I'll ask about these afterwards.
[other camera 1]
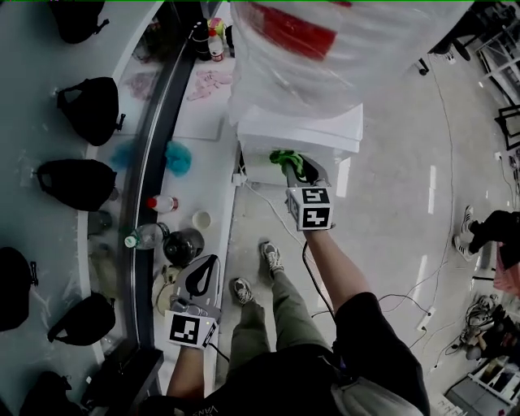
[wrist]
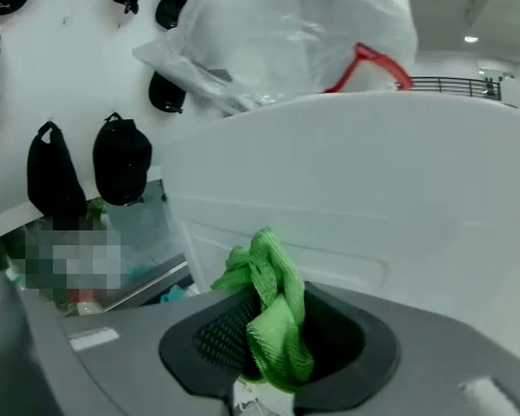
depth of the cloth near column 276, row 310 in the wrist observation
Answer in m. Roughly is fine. 0.09 m.
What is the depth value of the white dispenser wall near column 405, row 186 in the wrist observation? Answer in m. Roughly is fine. 0.05 m.
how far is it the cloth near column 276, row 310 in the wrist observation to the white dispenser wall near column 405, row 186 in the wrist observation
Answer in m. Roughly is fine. 0.09 m.
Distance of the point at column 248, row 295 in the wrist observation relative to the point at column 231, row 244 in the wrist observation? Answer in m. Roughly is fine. 0.05 m.
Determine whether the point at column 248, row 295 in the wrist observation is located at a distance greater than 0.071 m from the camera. Yes.
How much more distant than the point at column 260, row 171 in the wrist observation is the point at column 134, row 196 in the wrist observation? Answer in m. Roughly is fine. 0.37 m.
